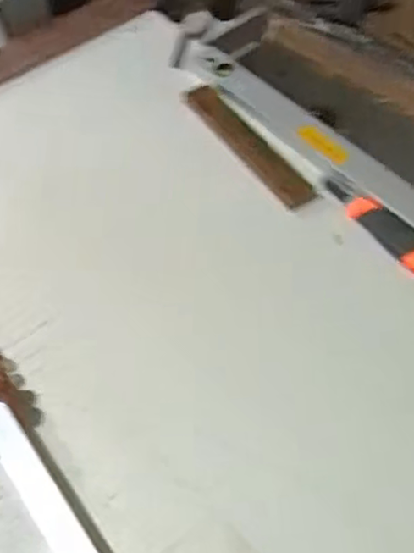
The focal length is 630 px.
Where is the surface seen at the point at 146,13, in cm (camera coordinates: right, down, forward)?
(-10.1, -42.9, 104.5)

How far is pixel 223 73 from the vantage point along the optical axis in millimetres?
941

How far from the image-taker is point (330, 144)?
2.833ft

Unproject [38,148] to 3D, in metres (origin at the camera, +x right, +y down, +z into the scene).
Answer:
(-0.250, -0.188, 0.927)

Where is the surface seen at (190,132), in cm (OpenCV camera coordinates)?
(-2.4, -20.1, 89.4)

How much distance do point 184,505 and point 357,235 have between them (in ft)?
1.239

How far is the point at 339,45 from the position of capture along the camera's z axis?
7.093ft

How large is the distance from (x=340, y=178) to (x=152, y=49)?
0.394 meters

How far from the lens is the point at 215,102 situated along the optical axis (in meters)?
0.883

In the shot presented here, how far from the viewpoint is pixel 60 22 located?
1026 mm

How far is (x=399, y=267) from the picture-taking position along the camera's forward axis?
2.467 ft

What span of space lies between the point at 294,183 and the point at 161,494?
0.426 m

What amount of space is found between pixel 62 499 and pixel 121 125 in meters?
0.567

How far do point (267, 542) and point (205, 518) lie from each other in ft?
0.203

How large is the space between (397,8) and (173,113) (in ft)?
5.331

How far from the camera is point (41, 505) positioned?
1.850 ft

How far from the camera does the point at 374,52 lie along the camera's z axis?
209.4 cm

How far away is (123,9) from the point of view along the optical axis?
40.47 inches
